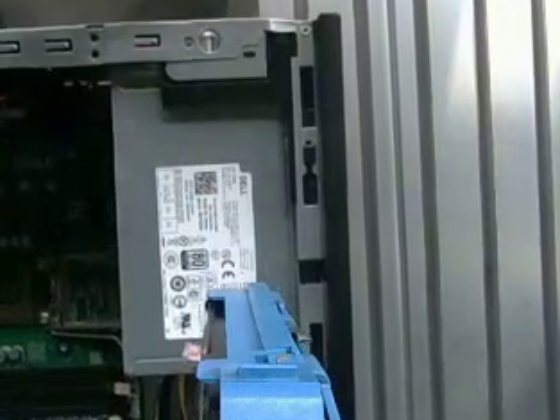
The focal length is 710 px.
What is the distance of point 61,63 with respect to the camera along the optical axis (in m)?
0.299

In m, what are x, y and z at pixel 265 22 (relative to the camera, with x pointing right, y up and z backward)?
(-0.007, 0.080, -0.307)

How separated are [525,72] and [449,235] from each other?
12.1cm

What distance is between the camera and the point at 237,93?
317mm

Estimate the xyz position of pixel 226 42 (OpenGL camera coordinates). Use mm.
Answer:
(-23, 72, -305)

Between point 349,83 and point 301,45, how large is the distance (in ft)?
0.585

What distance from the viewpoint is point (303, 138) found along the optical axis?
0.311 meters

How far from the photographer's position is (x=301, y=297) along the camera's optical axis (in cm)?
31.3

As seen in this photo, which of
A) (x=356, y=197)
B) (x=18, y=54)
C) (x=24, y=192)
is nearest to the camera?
(x=18, y=54)

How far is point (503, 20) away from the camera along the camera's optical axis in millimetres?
495

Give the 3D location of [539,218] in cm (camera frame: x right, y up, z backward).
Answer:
(17.5, -0.6, -49.8)

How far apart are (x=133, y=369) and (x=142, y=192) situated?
80mm

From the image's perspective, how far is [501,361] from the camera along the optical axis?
1.627ft

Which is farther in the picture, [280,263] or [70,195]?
[70,195]

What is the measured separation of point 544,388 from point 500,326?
0.054 metres

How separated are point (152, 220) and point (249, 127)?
0.060 m

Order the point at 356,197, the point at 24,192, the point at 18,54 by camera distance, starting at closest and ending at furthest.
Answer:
the point at 18,54
the point at 24,192
the point at 356,197

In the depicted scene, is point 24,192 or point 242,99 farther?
point 24,192

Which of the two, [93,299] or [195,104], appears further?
[93,299]

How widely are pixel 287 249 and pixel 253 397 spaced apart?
0.199m

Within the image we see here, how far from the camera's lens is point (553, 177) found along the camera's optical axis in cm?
49.9

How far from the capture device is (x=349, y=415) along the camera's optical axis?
31.3 centimetres

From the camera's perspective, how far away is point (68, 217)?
0.446m
